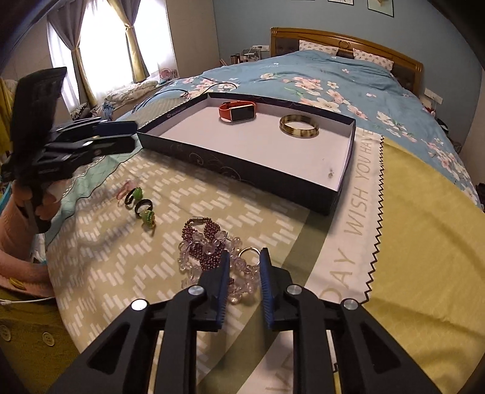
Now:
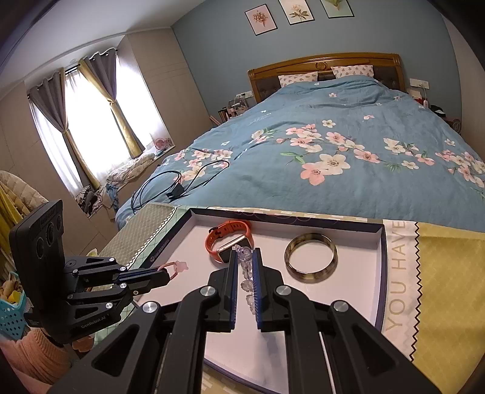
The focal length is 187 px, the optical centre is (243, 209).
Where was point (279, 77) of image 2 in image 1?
[300, 41]
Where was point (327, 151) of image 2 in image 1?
[324, 97]
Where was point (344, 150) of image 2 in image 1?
[339, 102]
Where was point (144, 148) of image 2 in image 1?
[149, 75]
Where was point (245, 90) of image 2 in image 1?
[263, 43]
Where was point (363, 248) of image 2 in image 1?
[338, 134]
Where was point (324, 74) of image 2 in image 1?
[344, 52]
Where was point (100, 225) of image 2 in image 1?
hidden
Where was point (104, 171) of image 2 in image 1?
[104, 91]
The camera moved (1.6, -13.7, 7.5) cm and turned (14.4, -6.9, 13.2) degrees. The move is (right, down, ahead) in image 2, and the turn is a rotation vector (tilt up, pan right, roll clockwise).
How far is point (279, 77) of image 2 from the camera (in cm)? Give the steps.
Match in image 1: (300, 41)
Lens distortion: too large to triangulate
Depth by eye ≈ 165.2 cm
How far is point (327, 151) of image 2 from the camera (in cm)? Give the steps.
Match in image 1: (324, 97)
Lens distortion: too large to triangulate
Depth by eye ≈ 49.0 cm
